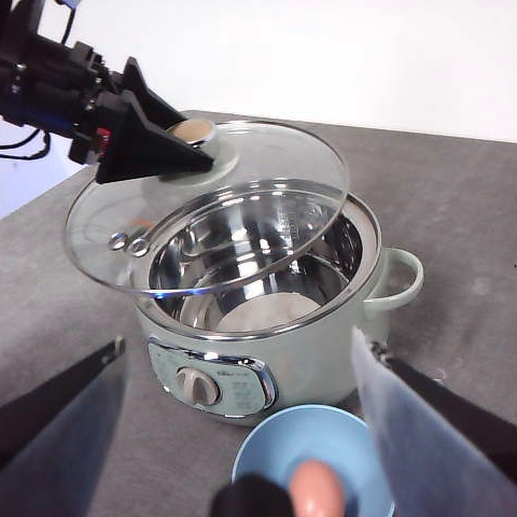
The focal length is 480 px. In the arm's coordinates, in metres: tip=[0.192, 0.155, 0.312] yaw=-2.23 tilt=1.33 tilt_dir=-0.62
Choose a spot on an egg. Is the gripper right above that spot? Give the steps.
Egg: pixel (318, 488)
Going straight down, the gripper lands: below the image
Error right in the image ≈ 0.020 m
Error up in the image ≈ 0.103 m
Image right, in the arm's axes = (cos(yaw), sin(yaw)) = (cos(-2.23), sin(-2.23)) = (-0.612, -0.790)
Image up, in the arm's axes = (-sin(yaw), cos(yaw)) = (0.790, -0.612)
Move = error right × image right + error up × image up = 0.020 × (-0.612, -0.790) + 0.103 × (0.790, -0.612) = (0.069, -0.079) m
New position = tip + move = (0.192, 0.155) + (0.069, -0.079) = (0.261, 0.076) m
Length of the move = √(0.069² + (-0.079)²) = 0.105 m
Lined up (within 0.02 m)? 0.105 ≥ 0.02, so no
